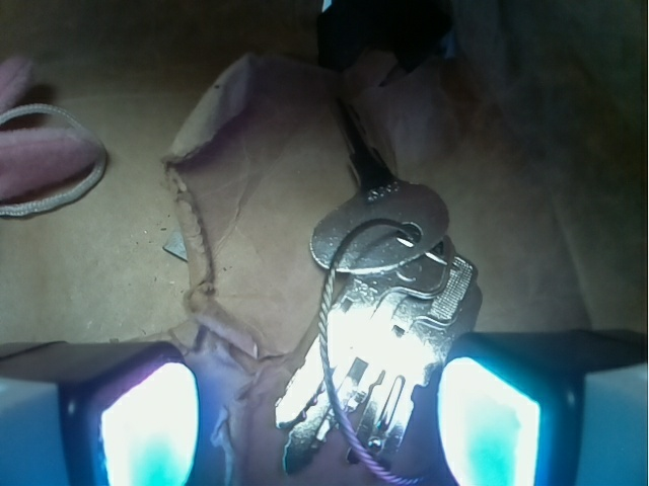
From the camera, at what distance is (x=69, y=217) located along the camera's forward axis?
0.234ft

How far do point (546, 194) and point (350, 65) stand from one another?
0.059 metres

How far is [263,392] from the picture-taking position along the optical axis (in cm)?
6.8

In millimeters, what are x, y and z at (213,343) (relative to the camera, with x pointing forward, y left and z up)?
(68, 19, -20)

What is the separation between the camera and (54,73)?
0.078 m

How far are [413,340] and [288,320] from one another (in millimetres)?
28

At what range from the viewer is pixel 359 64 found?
0.087 m

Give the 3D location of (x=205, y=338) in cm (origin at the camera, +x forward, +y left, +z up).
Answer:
(6.8, 2.1, -1.9)

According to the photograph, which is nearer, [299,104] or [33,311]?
[33,311]

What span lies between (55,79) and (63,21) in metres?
0.016

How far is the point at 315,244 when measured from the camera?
78 mm

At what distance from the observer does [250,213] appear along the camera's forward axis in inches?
3.07

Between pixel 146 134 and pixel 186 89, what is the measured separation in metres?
0.017

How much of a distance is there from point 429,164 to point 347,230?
0.090 ft

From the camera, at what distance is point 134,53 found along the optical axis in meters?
0.084

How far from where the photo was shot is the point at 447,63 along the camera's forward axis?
74mm

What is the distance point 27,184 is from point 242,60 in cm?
5.3

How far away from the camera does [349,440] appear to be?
0.067m

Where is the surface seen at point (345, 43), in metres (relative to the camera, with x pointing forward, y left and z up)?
(0.089, -0.010, 0.056)
